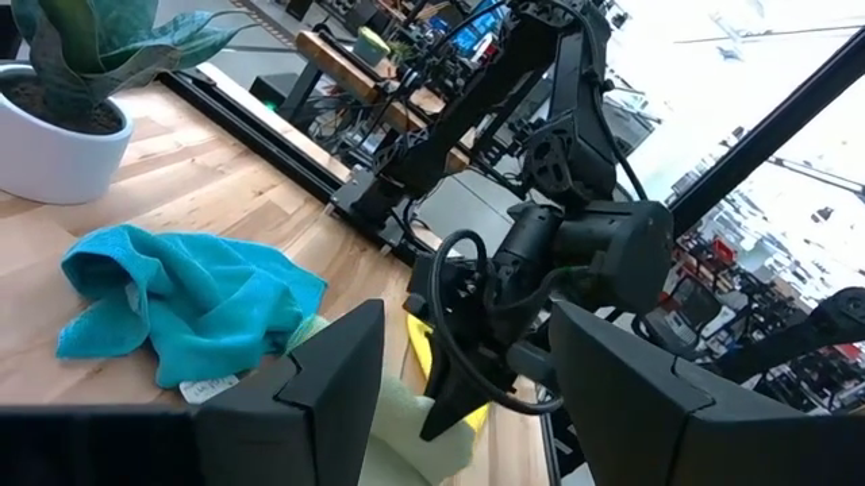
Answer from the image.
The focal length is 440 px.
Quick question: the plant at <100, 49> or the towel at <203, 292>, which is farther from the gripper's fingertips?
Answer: the plant
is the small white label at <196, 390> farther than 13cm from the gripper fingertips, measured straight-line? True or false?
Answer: true
